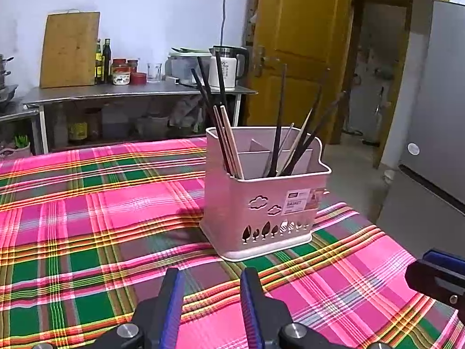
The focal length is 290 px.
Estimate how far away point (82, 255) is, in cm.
32.6
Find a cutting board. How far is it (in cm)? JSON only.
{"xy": [69, 46], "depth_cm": 126.7}
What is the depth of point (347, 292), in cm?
31.5
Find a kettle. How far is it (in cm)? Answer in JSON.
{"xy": [234, 71], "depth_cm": 138.9}
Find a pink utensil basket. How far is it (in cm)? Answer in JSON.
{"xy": [254, 216], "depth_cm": 33.2}
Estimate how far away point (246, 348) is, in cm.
24.3
